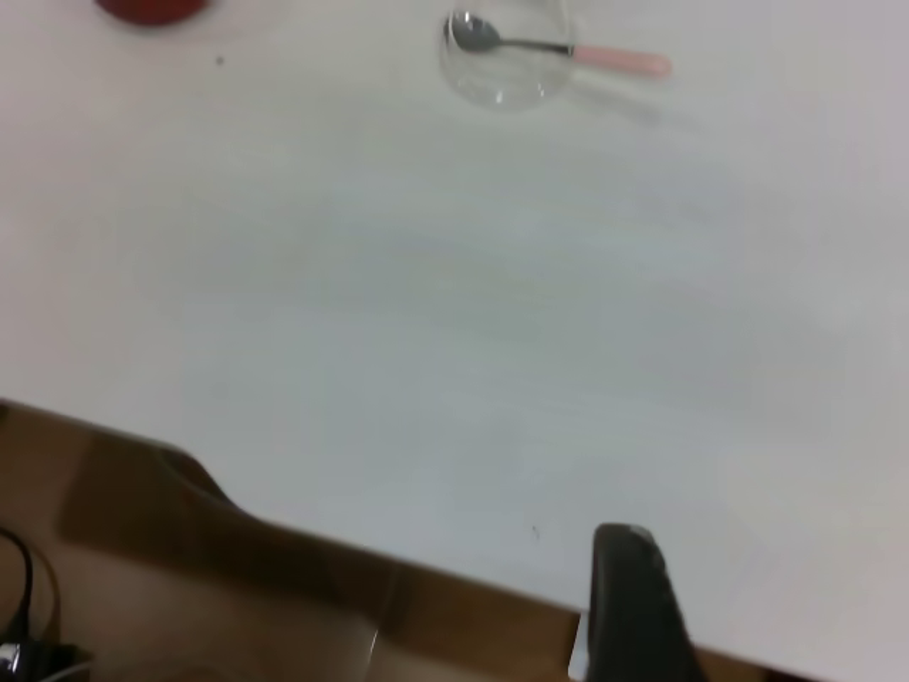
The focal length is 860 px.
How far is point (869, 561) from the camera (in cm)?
43.8
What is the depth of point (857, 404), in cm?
46.6
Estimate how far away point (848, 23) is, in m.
0.550
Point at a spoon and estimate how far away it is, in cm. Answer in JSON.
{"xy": [472, 31], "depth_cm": 54.9}
